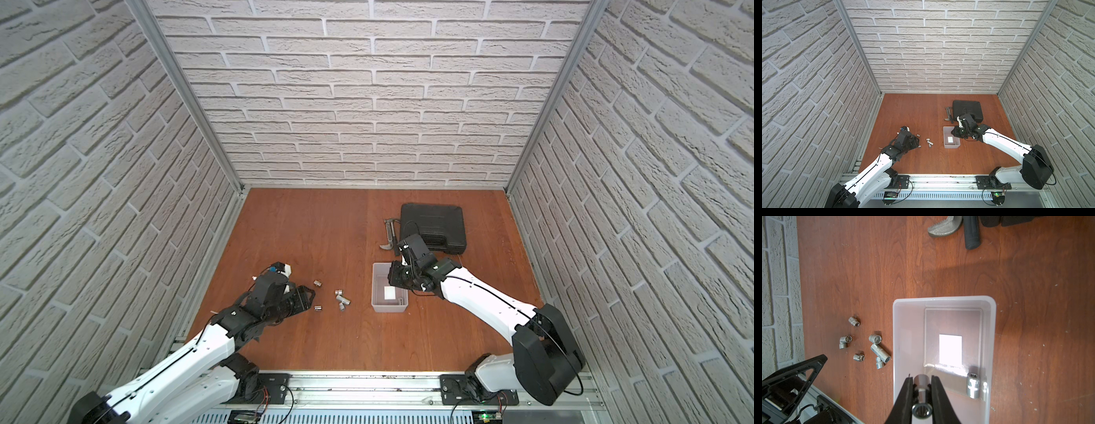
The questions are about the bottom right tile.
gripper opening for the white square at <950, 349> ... 3.5 centimetres
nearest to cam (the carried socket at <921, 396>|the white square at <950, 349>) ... The carried socket
